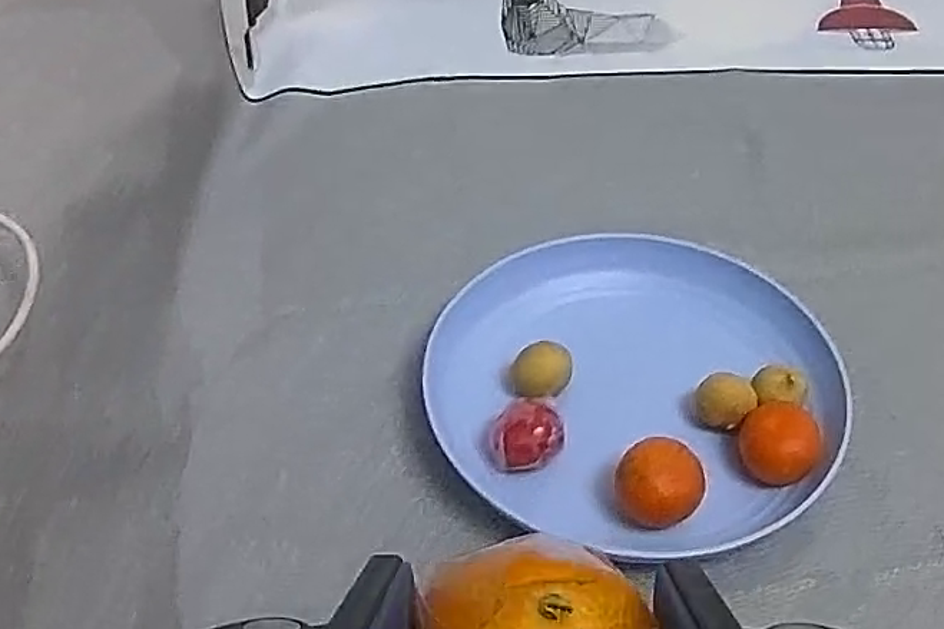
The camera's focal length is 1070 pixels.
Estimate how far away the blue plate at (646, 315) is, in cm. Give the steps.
Physical size ≈ 20.4 cm
Edge pixels: (433, 328), (839, 463)
Size in pixels = sqrt((839 - 433)^2 + (463 - 328)^2) = 428 px
Distance = focal length * physical size / size in pixels = 1070 * 20.4 / 428 = 51.0 cm
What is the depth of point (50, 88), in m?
0.44
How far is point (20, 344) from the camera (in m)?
0.36
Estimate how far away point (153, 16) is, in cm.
53.3
